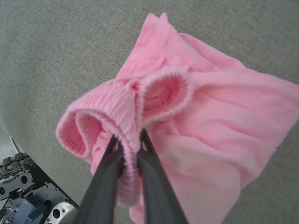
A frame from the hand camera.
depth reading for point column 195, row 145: 5.0 inches
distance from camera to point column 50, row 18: 7.0 inches
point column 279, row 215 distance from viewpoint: 5.6 inches
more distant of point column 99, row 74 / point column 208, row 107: point column 99, row 74
